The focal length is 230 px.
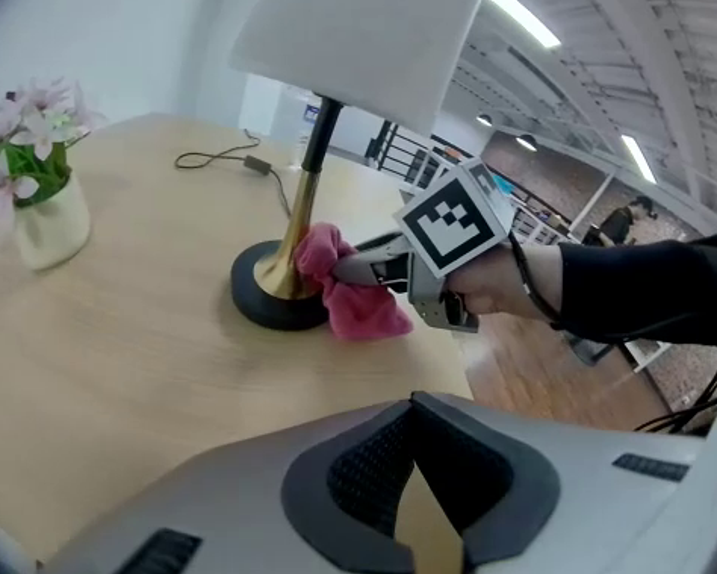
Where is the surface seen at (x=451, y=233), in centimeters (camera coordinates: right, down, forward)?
(6.9, -4.1, 15.9)

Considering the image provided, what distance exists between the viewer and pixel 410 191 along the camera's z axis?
3.437 meters

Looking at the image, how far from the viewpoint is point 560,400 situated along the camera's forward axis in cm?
125.9

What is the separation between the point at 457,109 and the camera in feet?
13.084

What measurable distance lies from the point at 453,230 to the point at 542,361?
2196 millimetres

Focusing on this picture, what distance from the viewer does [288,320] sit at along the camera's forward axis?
0.775 feet

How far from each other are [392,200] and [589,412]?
7.802 feet

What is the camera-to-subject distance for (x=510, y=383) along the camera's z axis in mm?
1305

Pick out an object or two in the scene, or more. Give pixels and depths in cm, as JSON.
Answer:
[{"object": "cloth", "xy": [354, 294], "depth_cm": 25.9}]

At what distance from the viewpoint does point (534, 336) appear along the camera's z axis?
70.36 inches

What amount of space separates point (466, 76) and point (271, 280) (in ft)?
18.650

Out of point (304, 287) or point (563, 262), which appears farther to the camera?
point (304, 287)

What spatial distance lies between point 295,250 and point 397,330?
148 mm

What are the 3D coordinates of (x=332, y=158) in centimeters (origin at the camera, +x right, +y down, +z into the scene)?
(-10.7, -45.1, 75.2)

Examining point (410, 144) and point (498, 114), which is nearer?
point (410, 144)

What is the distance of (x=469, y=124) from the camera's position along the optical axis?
4207 mm

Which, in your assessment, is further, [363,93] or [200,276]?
[200,276]

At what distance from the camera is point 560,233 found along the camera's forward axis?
2575mm
